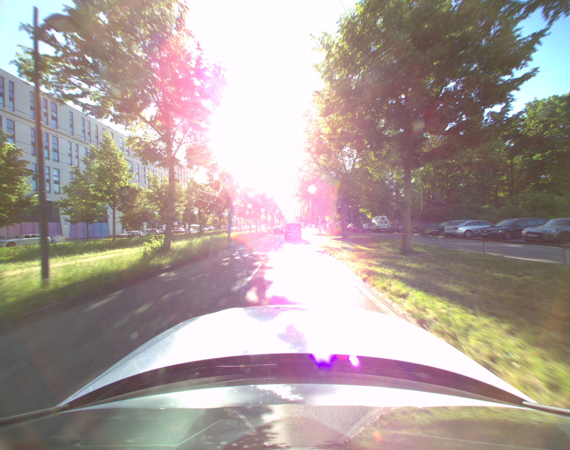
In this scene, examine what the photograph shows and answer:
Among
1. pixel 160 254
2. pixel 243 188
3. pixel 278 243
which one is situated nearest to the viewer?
pixel 160 254

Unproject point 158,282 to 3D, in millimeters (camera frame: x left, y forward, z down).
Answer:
(3642, 5960, 1610)

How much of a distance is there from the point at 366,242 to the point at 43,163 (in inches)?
582

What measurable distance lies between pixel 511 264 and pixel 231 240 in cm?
1442

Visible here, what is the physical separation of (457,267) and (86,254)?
18.1 metres

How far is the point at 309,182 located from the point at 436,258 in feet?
93.8

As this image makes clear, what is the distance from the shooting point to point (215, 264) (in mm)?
8486

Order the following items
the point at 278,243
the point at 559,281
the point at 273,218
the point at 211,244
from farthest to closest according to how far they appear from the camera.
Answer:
the point at 273,218, the point at 278,243, the point at 211,244, the point at 559,281

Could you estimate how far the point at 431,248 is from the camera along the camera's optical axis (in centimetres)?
1011

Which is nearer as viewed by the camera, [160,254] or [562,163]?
[160,254]

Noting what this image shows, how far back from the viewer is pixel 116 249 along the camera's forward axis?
15.1 metres

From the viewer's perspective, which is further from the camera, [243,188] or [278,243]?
[243,188]

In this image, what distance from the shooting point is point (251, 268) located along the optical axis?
764cm

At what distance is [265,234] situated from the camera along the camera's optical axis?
33.8 meters

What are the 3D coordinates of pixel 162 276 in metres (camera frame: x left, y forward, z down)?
(3.98, 6.73, 1.63)

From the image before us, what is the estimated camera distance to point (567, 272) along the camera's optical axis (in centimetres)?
513

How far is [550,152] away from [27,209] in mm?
67474

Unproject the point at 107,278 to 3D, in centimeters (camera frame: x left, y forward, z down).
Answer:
(468, 551, 140)

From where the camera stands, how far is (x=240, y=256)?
1090cm

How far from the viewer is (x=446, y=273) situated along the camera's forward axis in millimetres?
5789

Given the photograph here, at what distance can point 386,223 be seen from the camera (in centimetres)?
3610

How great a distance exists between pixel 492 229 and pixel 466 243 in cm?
335

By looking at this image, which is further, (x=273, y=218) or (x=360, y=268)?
(x=273, y=218)
